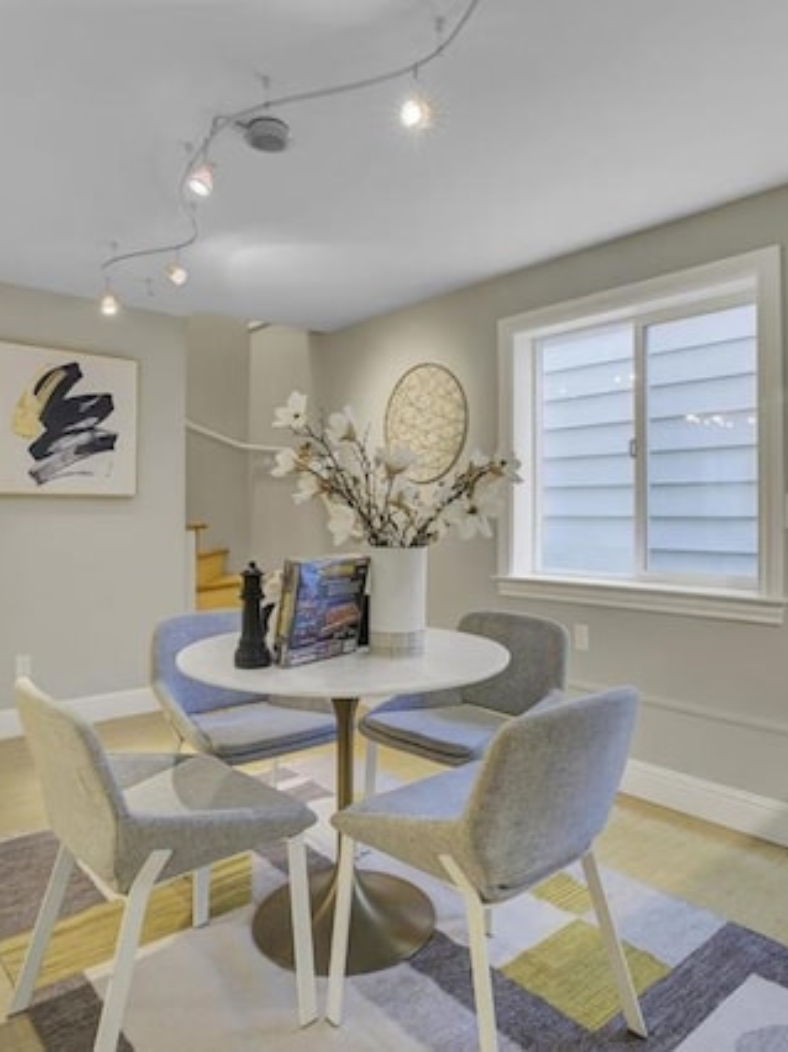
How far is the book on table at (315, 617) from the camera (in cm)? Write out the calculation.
Edge pixels: (320, 556), (319, 661)
True size ≈ 26.5 cm
Apparent size = √((320 − 319)² + (661 − 556)²) = 105 px
Focal length ≈ 740 px
Depth = focal length × true size / apparent size = 740 × 26.5 / 105 = 186.8 cm
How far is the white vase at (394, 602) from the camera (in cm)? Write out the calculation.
Edge pixels: (396, 547), (396, 657)
True size ≈ 28.7 cm
Apparent size = 657 − 547 = 110 px
Depth = focal length × true size / apparent size = 740 × 28.7 / 110 = 193.1 cm
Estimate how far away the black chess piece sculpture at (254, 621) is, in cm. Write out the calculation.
Edge pixels: (252, 560), (252, 669)
True size ≈ 26.6 cm
Apparent size = 669 − 560 = 109 px
Depth = focal length × true size / apparent size = 740 × 26.6 / 109 = 180.6 cm
